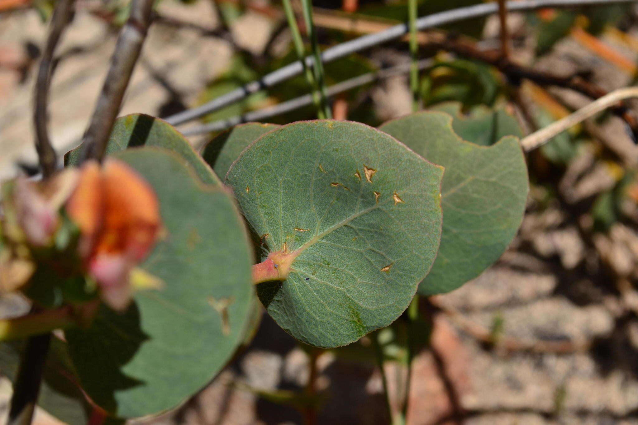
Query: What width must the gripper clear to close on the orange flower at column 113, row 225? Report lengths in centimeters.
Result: It measures about 1.2 cm.
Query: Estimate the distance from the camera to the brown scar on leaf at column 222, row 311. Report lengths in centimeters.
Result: About 10.7 cm.
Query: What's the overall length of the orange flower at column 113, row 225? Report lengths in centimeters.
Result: Maybe 2.2 cm.
